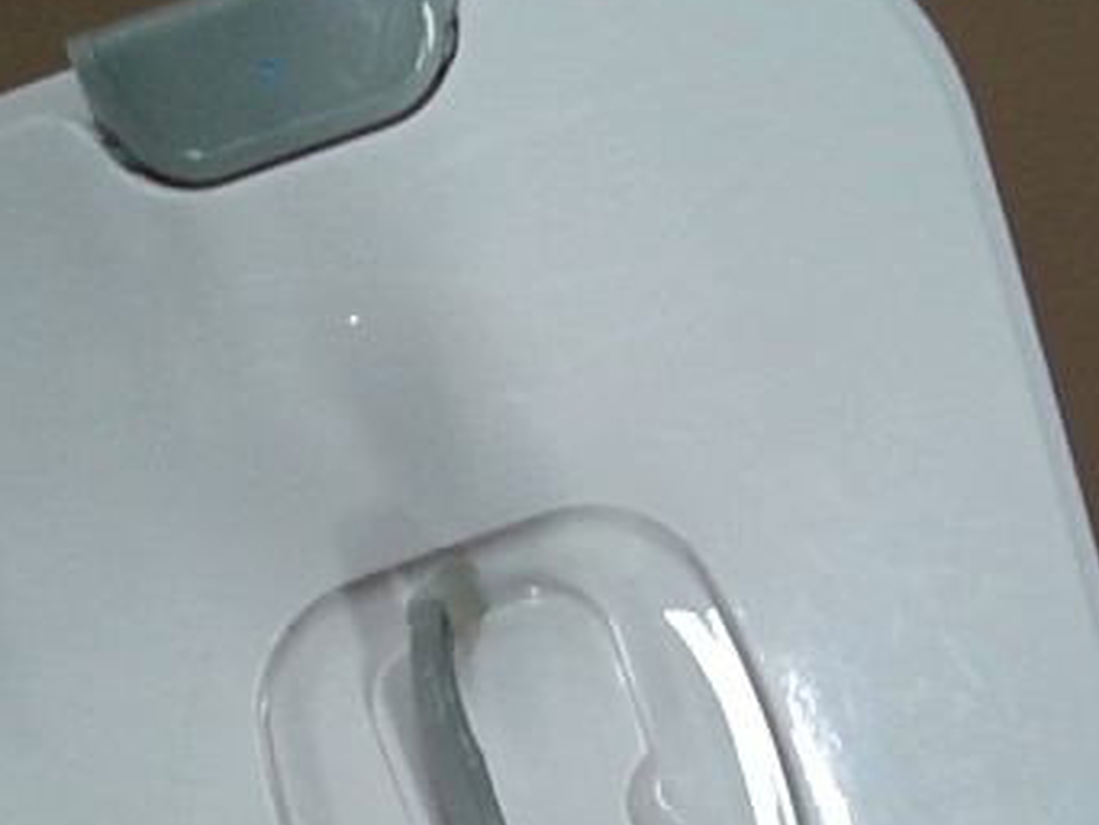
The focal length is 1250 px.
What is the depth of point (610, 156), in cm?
22.1
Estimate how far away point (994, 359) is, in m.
0.23
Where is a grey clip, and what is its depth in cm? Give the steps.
Position in the image: (288, 59)
Opposite edges: (101, 126), (451, 2)
Size in the image = √((451 - 101)² + (126 - 2)²) = 371 px
True size ≈ 6.2 cm
Depth = focal length · true size / size in the image = 1250 · 6.2 / 371 = 20.9 cm
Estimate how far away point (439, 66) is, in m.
0.21
